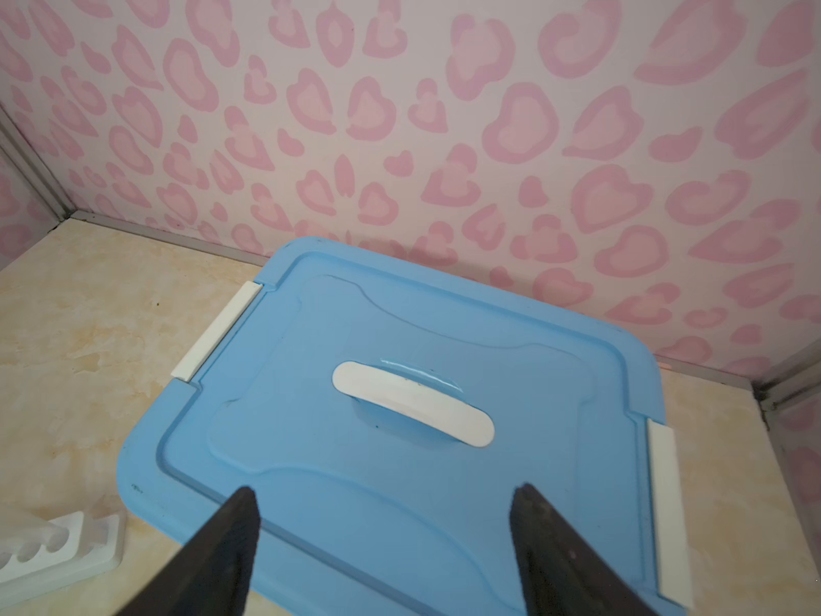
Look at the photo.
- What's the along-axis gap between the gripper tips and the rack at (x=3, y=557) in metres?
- 0.117 m
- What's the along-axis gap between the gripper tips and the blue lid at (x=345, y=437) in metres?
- 0.105 m
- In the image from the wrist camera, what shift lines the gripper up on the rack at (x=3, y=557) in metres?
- left: 0.325 m, down: 0.227 m
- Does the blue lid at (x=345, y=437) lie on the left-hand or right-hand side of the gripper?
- left
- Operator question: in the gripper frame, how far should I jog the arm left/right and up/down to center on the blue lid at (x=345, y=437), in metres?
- left: 0.021 m, down: 0.084 m
